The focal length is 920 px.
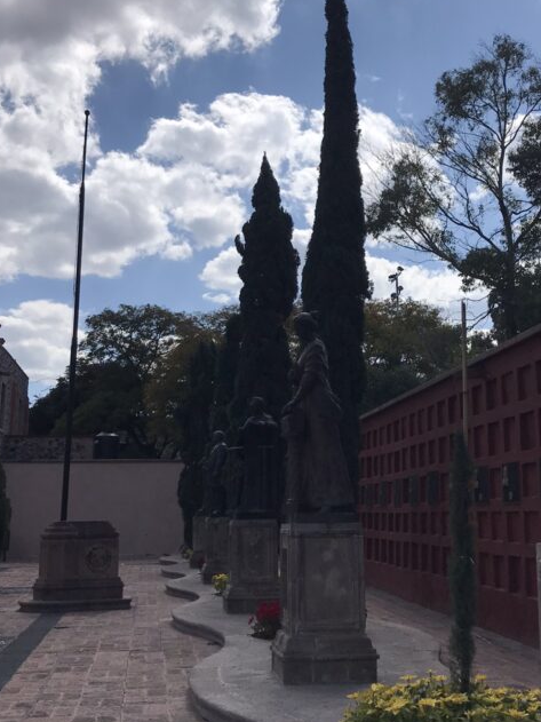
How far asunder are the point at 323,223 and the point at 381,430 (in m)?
4.88

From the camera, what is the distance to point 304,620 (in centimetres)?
840

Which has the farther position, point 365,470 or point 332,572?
point 365,470

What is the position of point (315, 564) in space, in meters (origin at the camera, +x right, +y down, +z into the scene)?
(0.42, 1.89, 8.58)

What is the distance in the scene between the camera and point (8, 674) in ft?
32.6

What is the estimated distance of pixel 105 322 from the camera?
49.5 m

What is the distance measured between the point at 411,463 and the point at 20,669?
946 centimetres

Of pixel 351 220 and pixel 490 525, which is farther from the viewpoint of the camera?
pixel 351 220

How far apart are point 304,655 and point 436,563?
8.17 metres

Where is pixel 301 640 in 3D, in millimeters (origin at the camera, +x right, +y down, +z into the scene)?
(281, 2497, 8285)

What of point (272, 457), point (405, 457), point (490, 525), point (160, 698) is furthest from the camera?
point (405, 457)

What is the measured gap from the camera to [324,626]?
27.6 feet

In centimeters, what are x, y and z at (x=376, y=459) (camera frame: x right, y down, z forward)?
(242, 223, 2075)

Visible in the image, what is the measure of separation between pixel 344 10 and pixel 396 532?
12253mm

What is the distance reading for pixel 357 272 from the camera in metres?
20.7

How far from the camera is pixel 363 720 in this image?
18.7ft

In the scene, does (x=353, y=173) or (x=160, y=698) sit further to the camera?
(x=353, y=173)

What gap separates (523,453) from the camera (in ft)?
39.1

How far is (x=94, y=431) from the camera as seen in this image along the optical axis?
4773 cm

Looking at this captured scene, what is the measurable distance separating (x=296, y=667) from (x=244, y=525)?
627 centimetres

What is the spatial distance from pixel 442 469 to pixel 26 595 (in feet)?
31.7

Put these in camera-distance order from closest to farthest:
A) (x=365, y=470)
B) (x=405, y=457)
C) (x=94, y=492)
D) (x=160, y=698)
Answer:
(x=160, y=698) → (x=405, y=457) → (x=365, y=470) → (x=94, y=492)

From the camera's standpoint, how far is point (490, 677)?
331 inches
